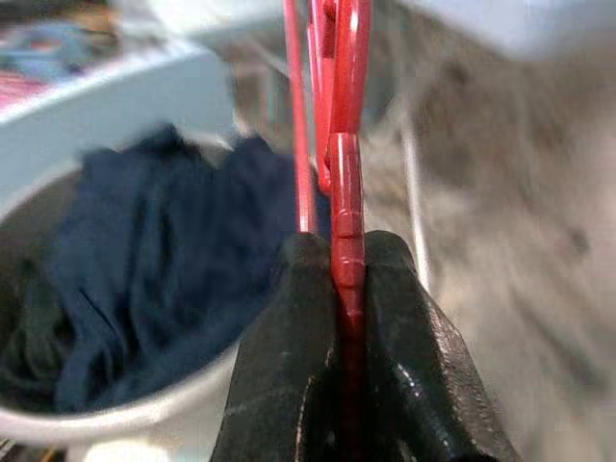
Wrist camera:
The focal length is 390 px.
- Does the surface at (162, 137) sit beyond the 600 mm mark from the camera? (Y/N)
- N
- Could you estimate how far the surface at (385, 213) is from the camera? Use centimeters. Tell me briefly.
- Along the camera's viewing axis, the surface at (385, 213) is 113 cm out.
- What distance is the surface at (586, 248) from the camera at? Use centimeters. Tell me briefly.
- The distance from the camera to the surface at (586, 248) is 102 cm.
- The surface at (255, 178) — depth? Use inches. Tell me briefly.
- From the viewpoint of this photo, the surface at (255, 178) is 14 in away.
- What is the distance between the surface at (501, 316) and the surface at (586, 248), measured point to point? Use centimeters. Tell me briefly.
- A string stretched from the surface at (501, 316) to the surface at (586, 248) would measure 34 cm.
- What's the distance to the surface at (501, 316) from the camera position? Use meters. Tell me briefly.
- The estimated depth of the surface at (501, 316) from the camera is 0.91 m.
